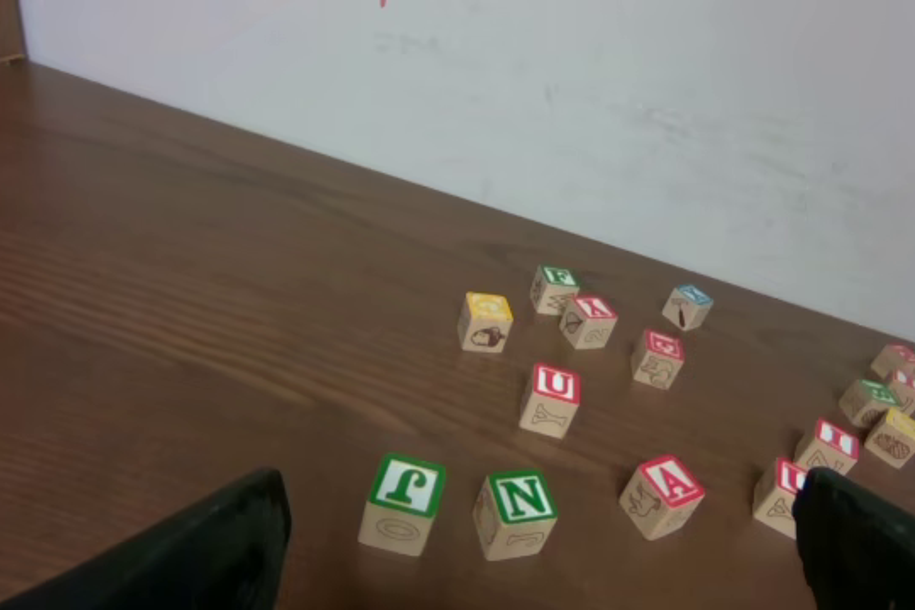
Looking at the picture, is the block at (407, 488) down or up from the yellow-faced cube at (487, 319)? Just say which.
down

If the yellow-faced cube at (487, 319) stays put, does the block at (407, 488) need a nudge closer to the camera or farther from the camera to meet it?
farther

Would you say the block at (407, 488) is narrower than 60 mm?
yes

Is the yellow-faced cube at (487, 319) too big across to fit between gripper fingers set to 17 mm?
yes

